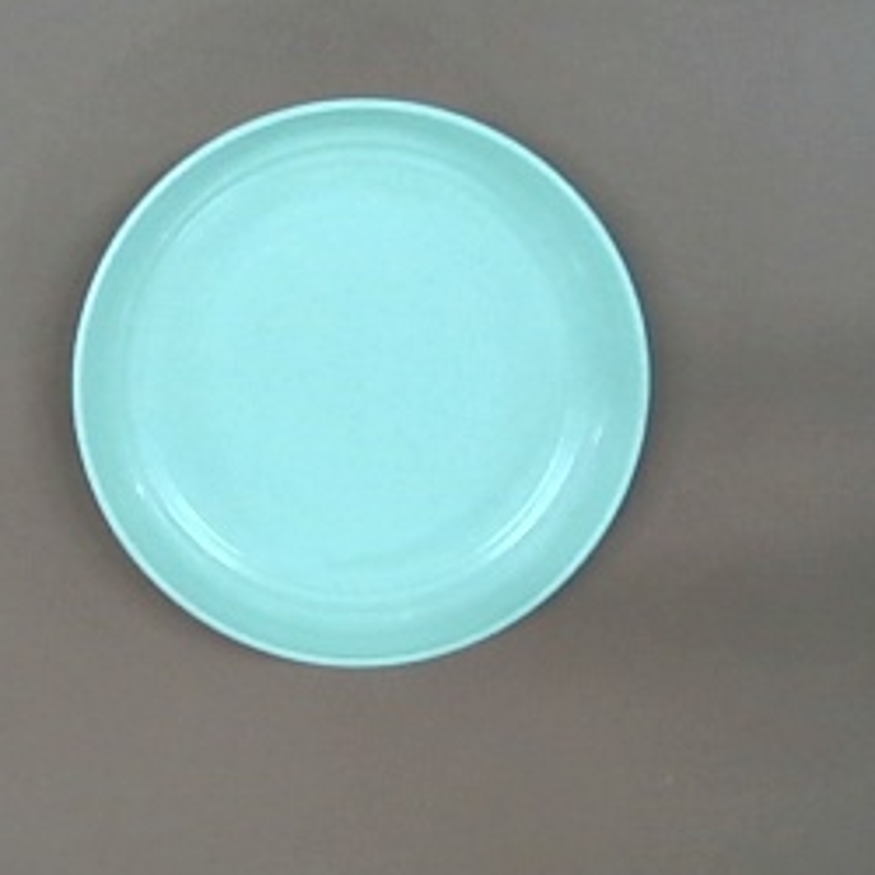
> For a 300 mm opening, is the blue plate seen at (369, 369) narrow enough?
yes
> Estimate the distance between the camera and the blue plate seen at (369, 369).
486 mm
